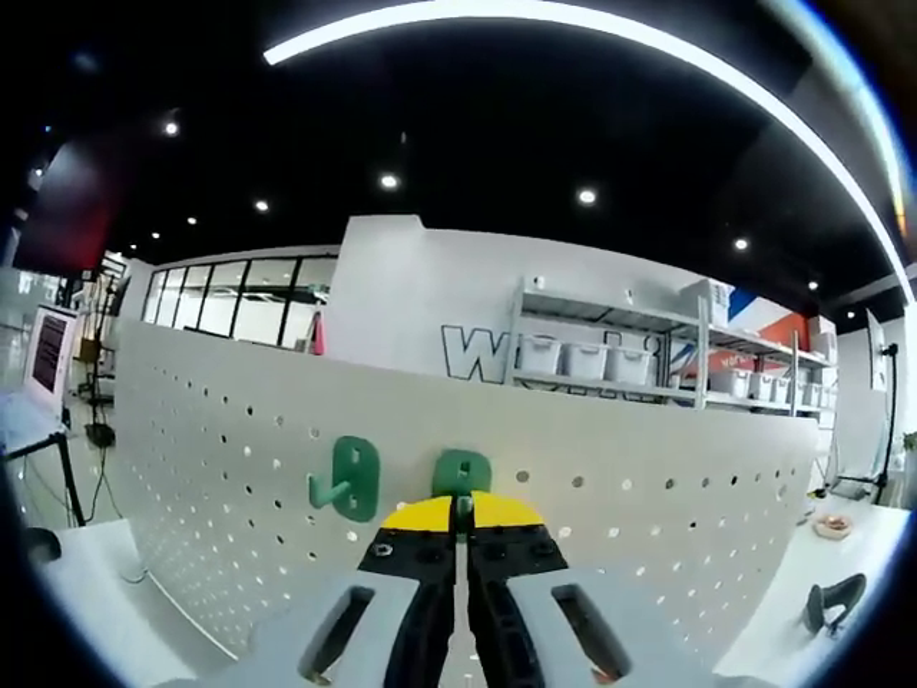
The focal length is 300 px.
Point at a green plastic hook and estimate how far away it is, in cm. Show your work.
Position in the image: (462, 473)
Edges: (433, 473), (492, 473)
Size in the image = 492 - 433 = 59 px
True size ~ 2.6 cm
Depth = focal length * true size / size in the image = 300 * 2.6 / 59 = 13.2 cm
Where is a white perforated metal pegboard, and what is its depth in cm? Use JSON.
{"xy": [215, 459], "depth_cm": 14.4}
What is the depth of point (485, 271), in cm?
261.0
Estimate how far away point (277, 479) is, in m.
0.14
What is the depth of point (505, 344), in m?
2.55
